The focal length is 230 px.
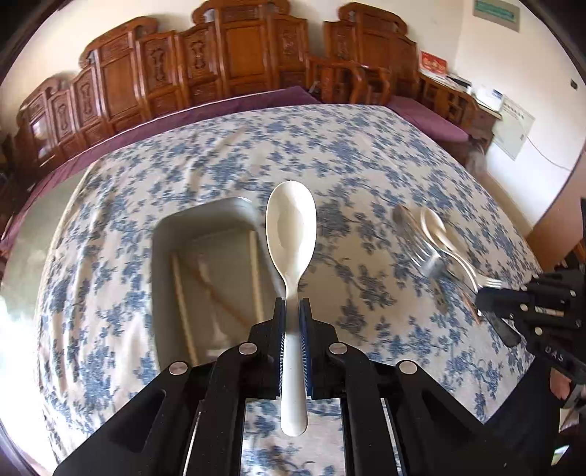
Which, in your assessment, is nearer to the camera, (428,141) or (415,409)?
(415,409)

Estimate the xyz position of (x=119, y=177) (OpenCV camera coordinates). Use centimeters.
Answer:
(-39.5, -16.5, 38.1)

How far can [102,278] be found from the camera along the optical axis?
9.41 inches

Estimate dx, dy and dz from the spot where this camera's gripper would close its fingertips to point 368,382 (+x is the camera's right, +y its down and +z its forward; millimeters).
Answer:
(25, 8, -70)

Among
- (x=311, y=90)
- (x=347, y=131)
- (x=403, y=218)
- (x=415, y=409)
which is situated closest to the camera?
(x=415, y=409)

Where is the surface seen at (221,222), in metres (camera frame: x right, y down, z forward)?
(-0.088, -0.033, 0.269)

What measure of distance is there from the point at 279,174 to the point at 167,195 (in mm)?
195

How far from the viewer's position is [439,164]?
1.374 ft

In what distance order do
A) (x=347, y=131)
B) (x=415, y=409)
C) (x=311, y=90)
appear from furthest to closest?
(x=311, y=90)
(x=347, y=131)
(x=415, y=409)

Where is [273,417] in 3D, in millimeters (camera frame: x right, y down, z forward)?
(-17, 155, 166)

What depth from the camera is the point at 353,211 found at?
0.315 m

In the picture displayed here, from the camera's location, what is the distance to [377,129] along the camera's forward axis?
19.41 inches

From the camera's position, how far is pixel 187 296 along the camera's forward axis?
0.765ft

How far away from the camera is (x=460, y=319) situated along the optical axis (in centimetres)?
21.6

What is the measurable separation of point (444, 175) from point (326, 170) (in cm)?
27.9

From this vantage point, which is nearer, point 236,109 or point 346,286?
point 346,286

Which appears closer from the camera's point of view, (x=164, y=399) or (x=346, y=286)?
(x=164, y=399)

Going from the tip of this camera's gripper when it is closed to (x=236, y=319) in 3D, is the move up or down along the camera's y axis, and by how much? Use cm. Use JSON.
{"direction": "down", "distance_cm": 3.8}

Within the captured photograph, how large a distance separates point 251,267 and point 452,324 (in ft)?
0.844

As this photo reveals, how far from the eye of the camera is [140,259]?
0.261 m

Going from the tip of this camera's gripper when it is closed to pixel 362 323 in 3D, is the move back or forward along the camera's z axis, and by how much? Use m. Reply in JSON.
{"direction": "forward", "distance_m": 0.091}

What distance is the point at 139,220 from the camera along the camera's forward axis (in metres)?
0.303

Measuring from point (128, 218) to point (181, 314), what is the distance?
0.219 meters

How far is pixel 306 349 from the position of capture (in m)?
0.083

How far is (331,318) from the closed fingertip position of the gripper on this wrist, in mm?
110

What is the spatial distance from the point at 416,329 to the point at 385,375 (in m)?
0.186

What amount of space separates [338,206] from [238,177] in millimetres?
170
